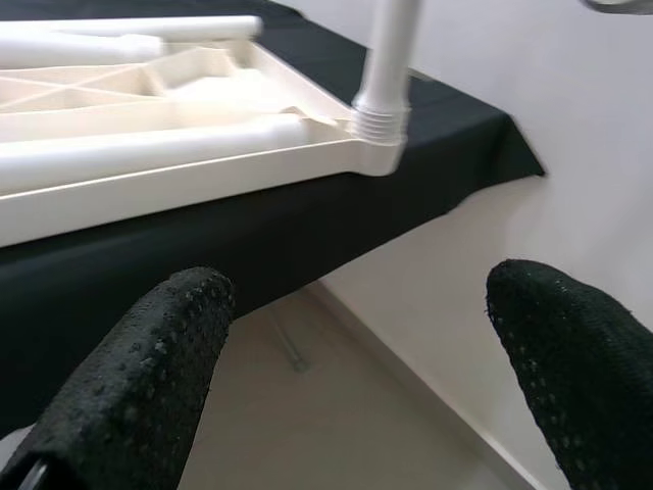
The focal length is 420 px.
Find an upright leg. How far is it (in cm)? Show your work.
Location: (387, 71)
Edge pixels: (365, 67), (409, 72)
Apparent span = √((409 − 365)² + (72 − 67)²) = 44 px
Real span ≈ 4.1 cm
Distance from the camera = focal length × real span ÷ apparent span = 420 × 4.1 ÷ 44 = 39.1 cm
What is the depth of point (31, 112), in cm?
33.7
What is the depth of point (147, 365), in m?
0.063
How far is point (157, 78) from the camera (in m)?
0.448
